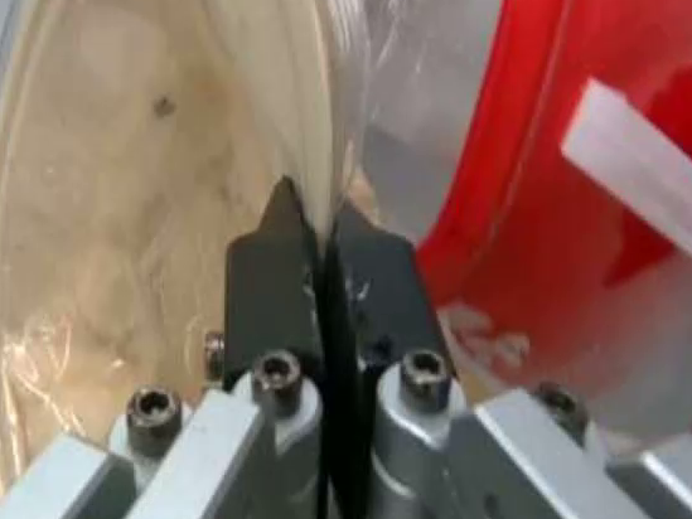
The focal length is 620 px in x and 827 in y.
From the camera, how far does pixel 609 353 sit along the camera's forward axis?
0.339 metres

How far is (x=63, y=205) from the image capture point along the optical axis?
0.189m

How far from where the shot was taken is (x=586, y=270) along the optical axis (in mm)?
300

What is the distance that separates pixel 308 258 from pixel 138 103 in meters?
0.085

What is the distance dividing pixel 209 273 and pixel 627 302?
0.218m

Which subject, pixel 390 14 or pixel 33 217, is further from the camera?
pixel 390 14

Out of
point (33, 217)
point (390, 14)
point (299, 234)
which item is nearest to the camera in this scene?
point (299, 234)

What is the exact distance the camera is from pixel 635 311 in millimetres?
323

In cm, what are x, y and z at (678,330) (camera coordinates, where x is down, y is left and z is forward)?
(2.6, -16.2, 33.2)

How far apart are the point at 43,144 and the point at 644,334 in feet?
0.958

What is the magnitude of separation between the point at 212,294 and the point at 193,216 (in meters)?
0.019

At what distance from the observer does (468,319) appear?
1.029 feet

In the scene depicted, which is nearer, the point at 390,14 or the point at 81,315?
the point at 81,315

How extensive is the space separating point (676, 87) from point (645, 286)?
7.5 centimetres

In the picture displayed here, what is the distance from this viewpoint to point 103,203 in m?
0.190

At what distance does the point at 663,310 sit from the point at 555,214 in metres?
0.085

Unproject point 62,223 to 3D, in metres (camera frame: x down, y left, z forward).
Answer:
(-0.009, 0.093, 0.190)

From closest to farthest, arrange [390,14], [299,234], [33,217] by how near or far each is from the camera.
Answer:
[299,234], [33,217], [390,14]

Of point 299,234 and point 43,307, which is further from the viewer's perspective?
point 43,307

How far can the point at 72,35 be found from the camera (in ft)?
0.561

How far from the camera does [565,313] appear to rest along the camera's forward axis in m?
0.317

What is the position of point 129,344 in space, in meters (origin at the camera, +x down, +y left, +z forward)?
(0.021, 0.071, 0.194)

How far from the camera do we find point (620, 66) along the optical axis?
0.265m
